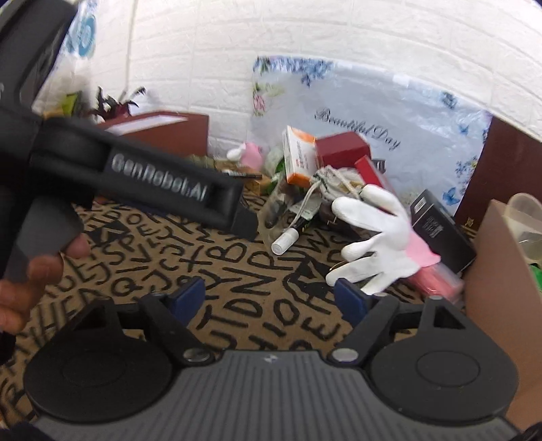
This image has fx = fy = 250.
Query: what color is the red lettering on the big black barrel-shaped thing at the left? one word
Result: White
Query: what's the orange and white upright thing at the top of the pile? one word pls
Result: Box
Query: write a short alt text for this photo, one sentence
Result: A cluttered pile of boxes and odd objects on a dark floral-patterned surface, with large black devices in the foreground.
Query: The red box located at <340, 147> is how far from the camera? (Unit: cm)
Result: 33.6
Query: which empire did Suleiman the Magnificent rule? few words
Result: The Ottoman Empire
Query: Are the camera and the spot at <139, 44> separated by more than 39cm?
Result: Yes.
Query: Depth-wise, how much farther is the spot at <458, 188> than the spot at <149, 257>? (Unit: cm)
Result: 9.9
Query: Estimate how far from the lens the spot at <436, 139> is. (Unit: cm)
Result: 36.5
